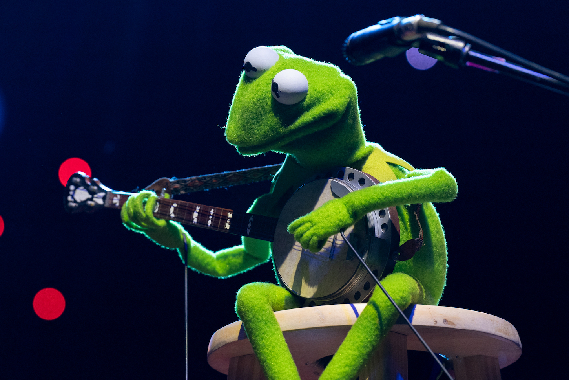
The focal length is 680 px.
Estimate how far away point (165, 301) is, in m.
1.520
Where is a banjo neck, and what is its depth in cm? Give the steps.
Pixel: (205, 216)
Edges: (106, 197), (273, 229)
Size in the image = sqrt((273 - 106)**2 + (229 - 197)**2) = 170 px
Real size ~ 26.3 cm
Distance from the camera = focal length * real size / size in the image = 680 * 26.3 / 170 = 105.2 cm
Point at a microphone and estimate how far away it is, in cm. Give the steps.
Pixel: (386, 38)
Edges: (344, 54), (440, 20)
Size in the image = sqrt((440 - 344)**2 + (54 - 20)**2) = 102 px
Real size ~ 11.3 cm
Distance from the camera = focal length * real size / size in the image = 680 * 11.3 / 102 = 75.3 cm
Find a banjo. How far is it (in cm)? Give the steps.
Pixel: (288, 255)
Edges: (66, 187), (402, 258)
Size in the image = sqrt((402 - 66)**2 + (258 - 187)**2) = 343 px
Real size ~ 47.4 cm
Distance from the camera = focal length * real size / size in the image = 680 * 47.4 / 343 = 94.0 cm
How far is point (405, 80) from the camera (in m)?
1.412
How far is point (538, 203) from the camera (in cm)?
130.3
